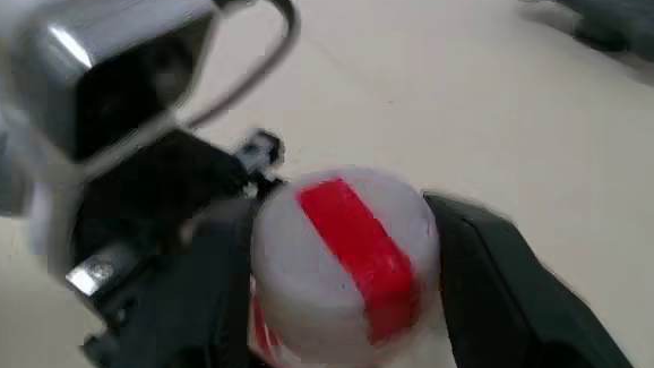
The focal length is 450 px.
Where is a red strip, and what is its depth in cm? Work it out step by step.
Location: (380, 268)
Endpoints: (328, 181), (404, 329)
Apparent size = √((404 - 328)² + (329 - 181)²) = 166 px
Actual size ≈ 3.4 cm
Distance from the camera = focal length × actual size / apparent size = 450 × 3.4 / 166 = 9.2 cm
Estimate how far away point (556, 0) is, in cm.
50.8
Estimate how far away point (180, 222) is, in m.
0.128
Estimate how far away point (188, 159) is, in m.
0.144
